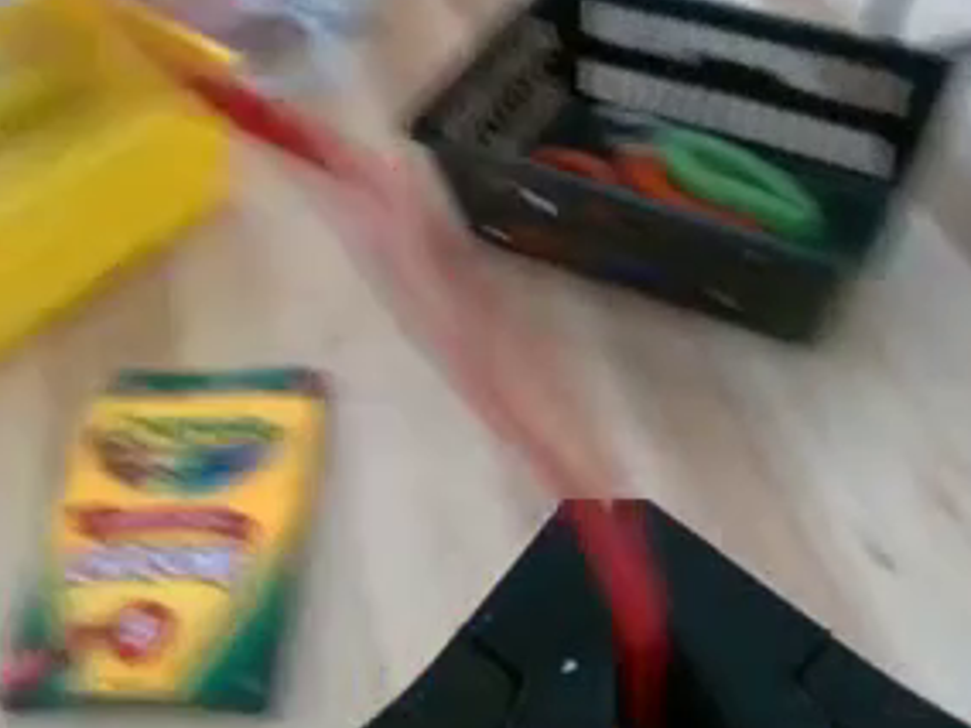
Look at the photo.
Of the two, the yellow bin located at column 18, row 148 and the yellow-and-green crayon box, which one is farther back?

yellow bin

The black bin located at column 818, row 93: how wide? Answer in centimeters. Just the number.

15.8

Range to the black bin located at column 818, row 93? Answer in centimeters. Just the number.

39.6

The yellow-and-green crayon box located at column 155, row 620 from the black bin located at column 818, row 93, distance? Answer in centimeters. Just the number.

28.2

